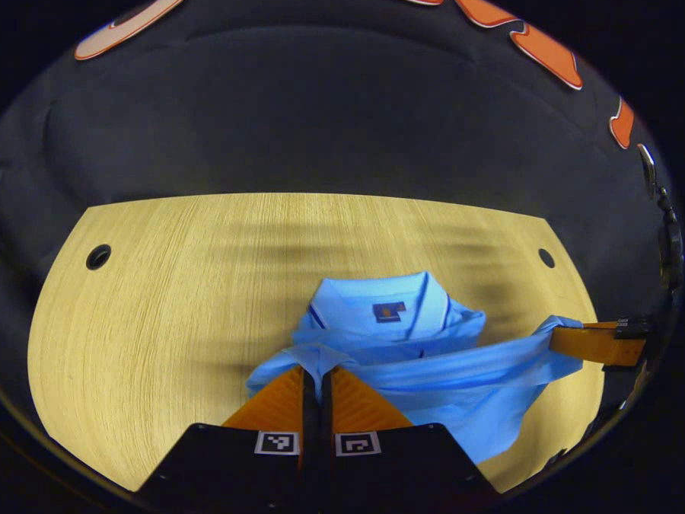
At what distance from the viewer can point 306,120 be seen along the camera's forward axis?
0.26 metres

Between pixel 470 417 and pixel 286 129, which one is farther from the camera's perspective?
pixel 286 129

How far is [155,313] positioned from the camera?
233mm

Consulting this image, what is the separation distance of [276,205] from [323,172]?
101 mm

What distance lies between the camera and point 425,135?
0.29 meters

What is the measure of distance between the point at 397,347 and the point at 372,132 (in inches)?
12.03

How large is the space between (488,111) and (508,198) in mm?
256

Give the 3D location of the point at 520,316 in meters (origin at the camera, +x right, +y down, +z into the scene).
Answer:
(0.296, 0.106, 0.312)

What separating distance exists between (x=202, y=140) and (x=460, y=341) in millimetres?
451

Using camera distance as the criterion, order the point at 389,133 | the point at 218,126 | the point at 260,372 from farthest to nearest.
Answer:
the point at 389,133 > the point at 218,126 > the point at 260,372

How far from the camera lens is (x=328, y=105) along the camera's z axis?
24.5 cm

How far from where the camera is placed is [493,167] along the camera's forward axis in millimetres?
344

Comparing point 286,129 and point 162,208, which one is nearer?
point 286,129

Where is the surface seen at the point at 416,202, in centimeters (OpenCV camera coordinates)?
(14.4, -11.7, 44.3)

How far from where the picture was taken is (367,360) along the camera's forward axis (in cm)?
23.1

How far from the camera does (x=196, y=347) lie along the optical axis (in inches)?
8.63

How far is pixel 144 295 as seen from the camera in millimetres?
244

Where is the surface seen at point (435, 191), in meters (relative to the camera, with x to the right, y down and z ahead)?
(0.173, -0.136, 0.411)

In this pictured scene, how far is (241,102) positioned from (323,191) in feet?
0.71

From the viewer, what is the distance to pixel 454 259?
0.36 metres

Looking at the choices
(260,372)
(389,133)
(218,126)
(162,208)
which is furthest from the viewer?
(162,208)

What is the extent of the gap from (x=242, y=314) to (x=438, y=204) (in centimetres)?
41.2

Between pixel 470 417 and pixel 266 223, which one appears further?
pixel 266 223
